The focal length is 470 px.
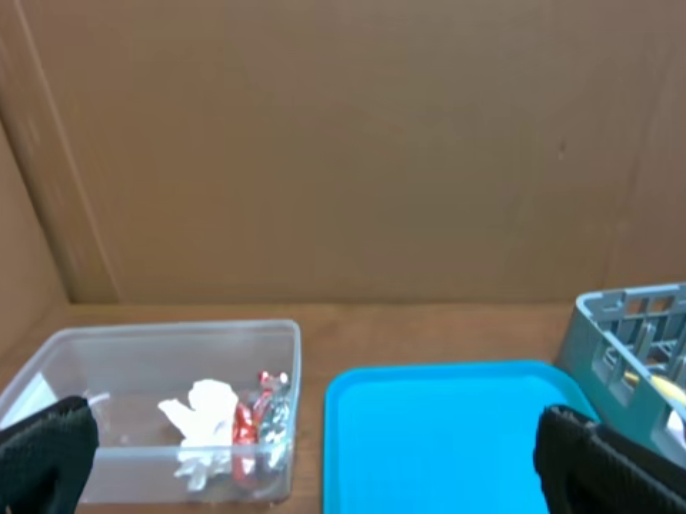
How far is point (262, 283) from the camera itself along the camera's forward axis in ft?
2.48

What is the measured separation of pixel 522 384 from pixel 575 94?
0.36 m

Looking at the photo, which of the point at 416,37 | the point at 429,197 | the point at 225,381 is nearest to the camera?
the point at 416,37

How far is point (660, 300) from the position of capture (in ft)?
1.93

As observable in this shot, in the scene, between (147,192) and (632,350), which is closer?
(632,350)

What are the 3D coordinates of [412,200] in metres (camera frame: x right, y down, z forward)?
(0.097, -0.080, 0.666)

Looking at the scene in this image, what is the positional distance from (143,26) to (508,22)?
44.3 cm

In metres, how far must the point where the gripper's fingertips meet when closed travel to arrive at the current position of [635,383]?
0.52

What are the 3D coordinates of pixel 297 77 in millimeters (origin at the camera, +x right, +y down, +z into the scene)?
(-58, -228, 589)

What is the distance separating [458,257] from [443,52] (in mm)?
291

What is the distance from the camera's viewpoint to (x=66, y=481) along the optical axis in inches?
3.23

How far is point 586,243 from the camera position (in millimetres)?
684

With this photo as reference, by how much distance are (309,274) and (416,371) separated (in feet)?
0.78

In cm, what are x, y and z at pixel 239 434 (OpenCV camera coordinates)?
(-10.9, 18.7, 48.0)

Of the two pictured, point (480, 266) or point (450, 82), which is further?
point (480, 266)

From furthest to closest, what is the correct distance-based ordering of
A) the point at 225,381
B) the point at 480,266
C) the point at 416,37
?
the point at 480,266 → the point at 225,381 → the point at 416,37

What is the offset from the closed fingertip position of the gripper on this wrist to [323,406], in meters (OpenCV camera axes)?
(-0.018, 0.151, 0.479)

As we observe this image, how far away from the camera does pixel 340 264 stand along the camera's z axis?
728 mm

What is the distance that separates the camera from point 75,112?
63.1 centimetres

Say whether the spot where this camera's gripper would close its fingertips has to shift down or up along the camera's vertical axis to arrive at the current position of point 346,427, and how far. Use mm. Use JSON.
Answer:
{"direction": "down", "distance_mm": 165}

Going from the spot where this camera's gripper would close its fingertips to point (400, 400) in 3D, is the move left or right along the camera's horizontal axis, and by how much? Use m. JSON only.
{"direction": "right", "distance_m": 0.077}

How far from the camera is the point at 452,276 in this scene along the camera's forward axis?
0.73 meters

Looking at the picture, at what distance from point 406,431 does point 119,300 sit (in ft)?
1.80

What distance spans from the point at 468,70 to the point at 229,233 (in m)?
0.41

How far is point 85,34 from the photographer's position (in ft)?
1.90

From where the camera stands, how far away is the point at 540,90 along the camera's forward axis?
0.58 meters
